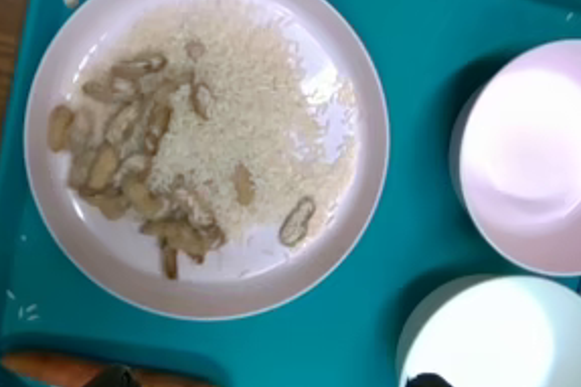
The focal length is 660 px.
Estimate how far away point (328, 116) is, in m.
0.357
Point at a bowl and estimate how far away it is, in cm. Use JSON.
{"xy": [567, 138], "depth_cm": 37.3}
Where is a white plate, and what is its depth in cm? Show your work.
Location: (258, 274)
Edges: (25, 138), (387, 138)
Size in the image = 387 - 25 = 362 px
Physical size ≈ 18.7 cm
Depth = focal length · physical size / size in the image = 660 · 18.7 / 362 = 34.1 cm
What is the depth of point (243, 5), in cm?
34.7
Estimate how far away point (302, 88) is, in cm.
35.4
